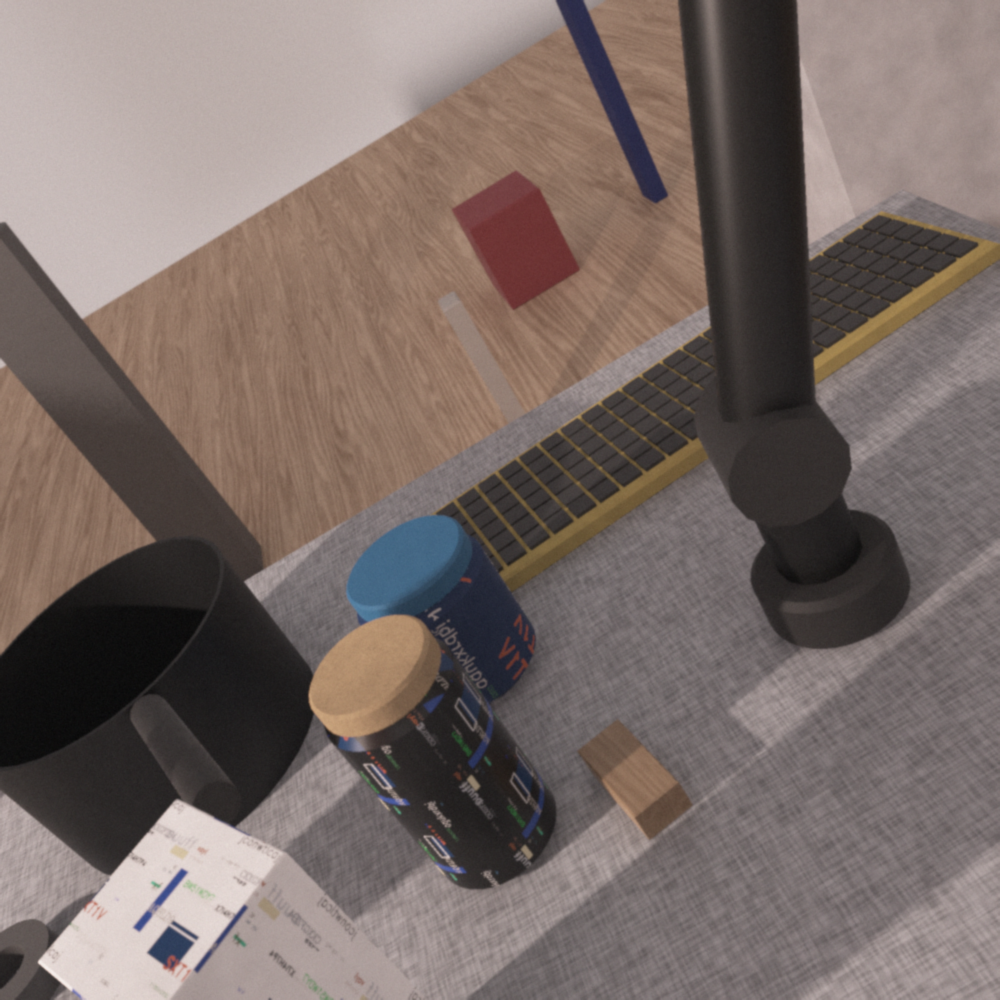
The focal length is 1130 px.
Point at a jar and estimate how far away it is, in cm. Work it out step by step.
Pixel: (433, 751)
Edge pixels: (345, 636), (522, 871)
Span in the image = sqrt((522 - 345)^2 + (871 - 636)^2) = 294 px
Physical span: about 14.7 cm
Distance = focal length * physical span / span in the image = 1130 * 14.7 / 294 = 56.5 cm
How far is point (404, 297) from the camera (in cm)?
330.3
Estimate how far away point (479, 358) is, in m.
2.153
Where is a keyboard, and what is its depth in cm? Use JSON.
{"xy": [663, 398], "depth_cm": 82.3}
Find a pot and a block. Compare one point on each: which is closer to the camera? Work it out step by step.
Pot: pixel (112, 663), depth: about 84.0 cm
Block: pixel (635, 779), depth: about 55.8 cm
Compare the depths: 55.8 < 84.0
Closer: block
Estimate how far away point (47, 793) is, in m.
0.668
